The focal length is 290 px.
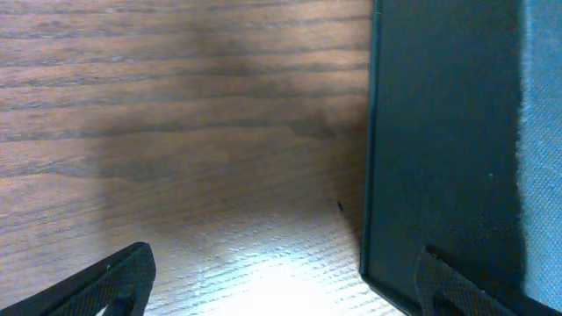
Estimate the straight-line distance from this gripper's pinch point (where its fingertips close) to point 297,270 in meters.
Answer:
0.052

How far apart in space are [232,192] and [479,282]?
101 mm

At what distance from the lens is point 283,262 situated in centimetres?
14.0

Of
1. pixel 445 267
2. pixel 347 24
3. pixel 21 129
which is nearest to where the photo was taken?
pixel 445 267

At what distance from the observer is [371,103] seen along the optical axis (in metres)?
0.151

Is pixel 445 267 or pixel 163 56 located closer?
pixel 445 267

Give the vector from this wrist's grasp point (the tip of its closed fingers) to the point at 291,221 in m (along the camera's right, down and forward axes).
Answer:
(0.005, -0.002, 0.048)

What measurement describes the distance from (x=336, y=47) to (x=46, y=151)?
5.82 inches

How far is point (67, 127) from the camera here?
125 millimetres

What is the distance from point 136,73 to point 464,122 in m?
0.138

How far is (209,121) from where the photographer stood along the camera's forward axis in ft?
0.454

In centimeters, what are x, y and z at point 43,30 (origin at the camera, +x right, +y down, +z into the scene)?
(-10.7, -5.7, 12.7)

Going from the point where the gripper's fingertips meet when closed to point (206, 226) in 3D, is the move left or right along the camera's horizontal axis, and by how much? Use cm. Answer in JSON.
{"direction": "left", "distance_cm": 3.5}

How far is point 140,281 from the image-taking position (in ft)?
0.308

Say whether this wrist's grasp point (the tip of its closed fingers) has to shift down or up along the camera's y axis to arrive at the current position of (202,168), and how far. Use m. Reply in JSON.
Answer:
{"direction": "up", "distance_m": 0.029}

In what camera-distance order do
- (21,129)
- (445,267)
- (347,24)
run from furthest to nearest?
(347,24), (21,129), (445,267)

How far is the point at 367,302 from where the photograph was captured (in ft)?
0.485

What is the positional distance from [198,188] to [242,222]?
0.027 metres

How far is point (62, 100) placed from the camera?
12.6cm

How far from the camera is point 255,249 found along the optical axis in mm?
138

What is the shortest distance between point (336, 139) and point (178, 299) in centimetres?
10.9

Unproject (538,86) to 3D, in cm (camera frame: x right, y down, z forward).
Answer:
(7.0, -2.0, 7.7)

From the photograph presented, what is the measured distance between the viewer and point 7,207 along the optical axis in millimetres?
118

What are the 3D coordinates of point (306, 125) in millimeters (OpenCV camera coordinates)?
(12, -17, 148)

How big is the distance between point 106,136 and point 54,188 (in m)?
0.031

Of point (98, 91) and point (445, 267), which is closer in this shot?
point (445, 267)

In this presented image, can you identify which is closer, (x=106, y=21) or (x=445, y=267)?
(x=445, y=267)
